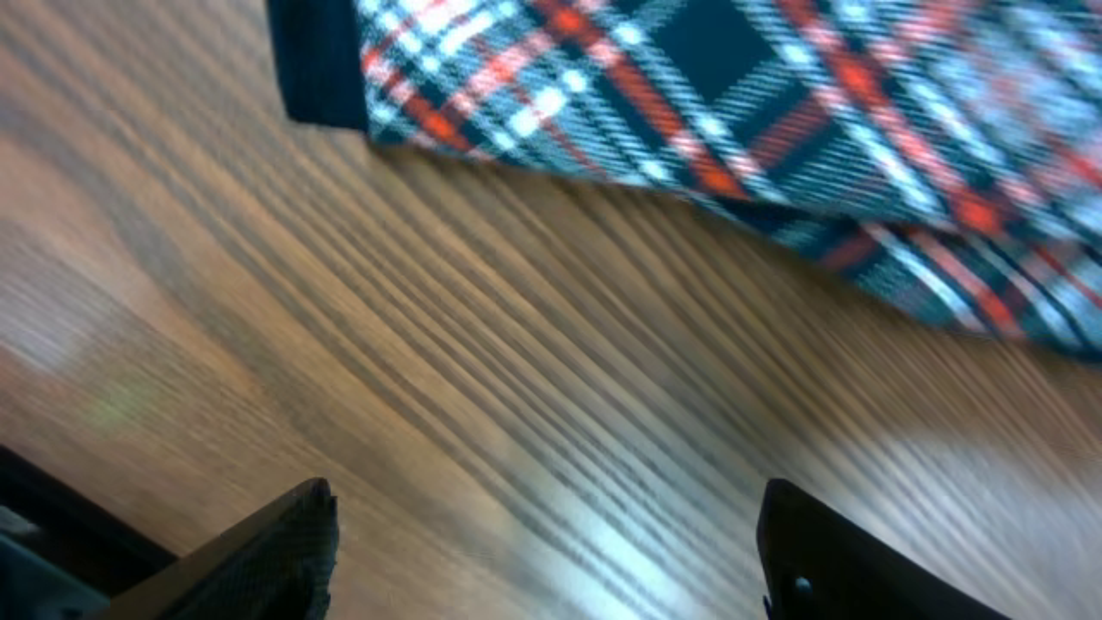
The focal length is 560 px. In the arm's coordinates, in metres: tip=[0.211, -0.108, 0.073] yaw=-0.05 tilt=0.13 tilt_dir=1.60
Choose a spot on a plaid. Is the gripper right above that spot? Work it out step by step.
Plaid: at (879, 128)
Going straight down, the gripper lands at: (552, 326)
Error right in the image ~ 0.069 m
Error up in the image ~ 0.063 m
Image right, in the arm's axes = (cos(yaw), sin(yaw)) = (cos(-0.05), sin(-0.05)) = (0.999, -0.050)
Image up, in the arm's axes = (-sin(yaw), cos(yaw)) = (0.050, 0.999)
Move = error right * image right + error up * image up = 0.069 * (0.999, -0.050) + 0.063 * (0.050, 0.999) = (0.072, 0.059) m
Target = tip + move = (0.211, -0.108) + (0.072, 0.059) = (0.283, -0.049) m
Length of the move = sqrt(0.072**2 + 0.059**2) = 0.093 m
Lined up (within 0.02 m)? 0.093 >= 0.02, so no
